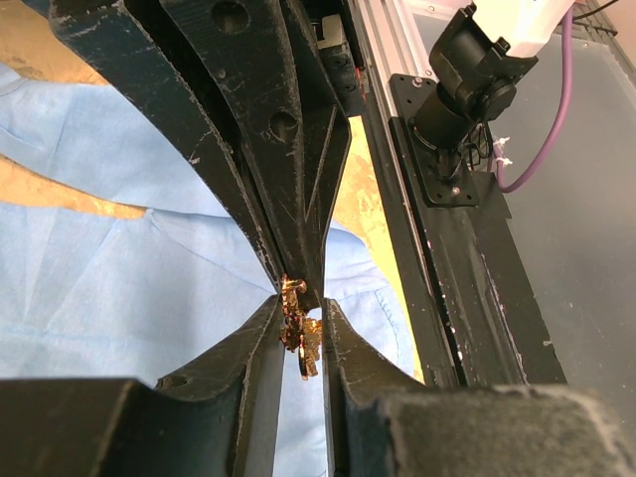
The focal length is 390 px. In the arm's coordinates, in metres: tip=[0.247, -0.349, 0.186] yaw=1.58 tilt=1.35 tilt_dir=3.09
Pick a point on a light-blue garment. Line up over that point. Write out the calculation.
Light-blue garment: at (106, 297)
Going straight down, the gripper lands at: (254, 378)
Offset right in the image ≈ -0.113 m
Offset up in the image ≈ 0.051 m
Image right, in the arm's axes = (cos(yaw), sin(yaw)) = (cos(1.58), sin(1.58)) = (-0.009, 1.000)
Image up, in the arm's axes = (-sin(yaw), cos(yaw)) = (-1.000, -0.009)
Move = offset right × image right + offset up × image up = -0.113 × (-0.009, 1.000) + 0.051 × (-1.000, -0.009) = (-0.050, -0.113) m
Target = tip + move = (0.247, -0.349) + (-0.050, -0.113) = (0.197, -0.462) m
Distance to move = √((-0.050)² + (-0.113)²) = 0.124 m
Already lined up (within 0.02 m)? 0.124 ≥ 0.02, so no
